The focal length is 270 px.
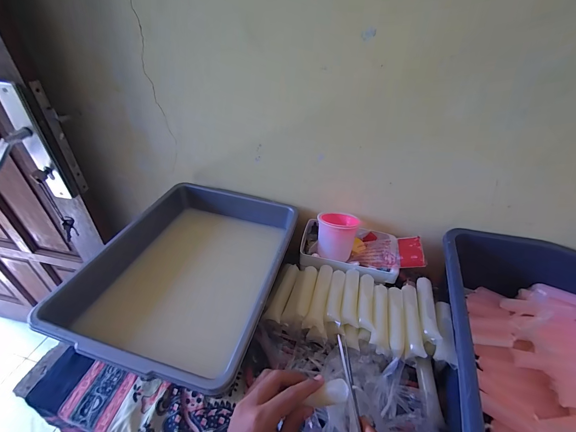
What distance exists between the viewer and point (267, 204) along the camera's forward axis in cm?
60.2

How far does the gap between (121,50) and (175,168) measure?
0.808ft

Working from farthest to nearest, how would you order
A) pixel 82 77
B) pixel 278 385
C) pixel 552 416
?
pixel 82 77 > pixel 552 416 > pixel 278 385

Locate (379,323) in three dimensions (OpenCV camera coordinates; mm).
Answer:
(149, 175, 444)

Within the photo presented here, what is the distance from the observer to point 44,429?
87.6 cm

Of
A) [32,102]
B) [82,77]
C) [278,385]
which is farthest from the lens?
[82,77]

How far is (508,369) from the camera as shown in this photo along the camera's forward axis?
0.45m

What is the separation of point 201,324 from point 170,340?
5.7 centimetres

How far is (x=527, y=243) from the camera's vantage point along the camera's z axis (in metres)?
0.55

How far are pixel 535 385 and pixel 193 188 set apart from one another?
2.346 feet

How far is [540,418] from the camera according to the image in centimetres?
38.2

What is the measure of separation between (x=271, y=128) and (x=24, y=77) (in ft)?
1.45

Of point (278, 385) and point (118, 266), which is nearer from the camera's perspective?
point (278, 385)

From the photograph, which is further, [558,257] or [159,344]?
[558,257]

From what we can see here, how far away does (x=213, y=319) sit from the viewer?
1.712 feet

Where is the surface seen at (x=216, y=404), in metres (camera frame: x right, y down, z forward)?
(-0.108, 0.286, 0.412)

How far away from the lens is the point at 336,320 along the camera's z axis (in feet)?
1.48

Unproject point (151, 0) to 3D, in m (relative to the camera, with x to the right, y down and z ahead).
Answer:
(-0.230, -0.364, 0.458)

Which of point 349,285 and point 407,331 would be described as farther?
point 349,285

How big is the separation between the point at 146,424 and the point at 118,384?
82 mm

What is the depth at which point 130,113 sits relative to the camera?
0.60m

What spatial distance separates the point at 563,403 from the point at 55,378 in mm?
773

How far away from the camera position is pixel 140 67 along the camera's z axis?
523 millimetres
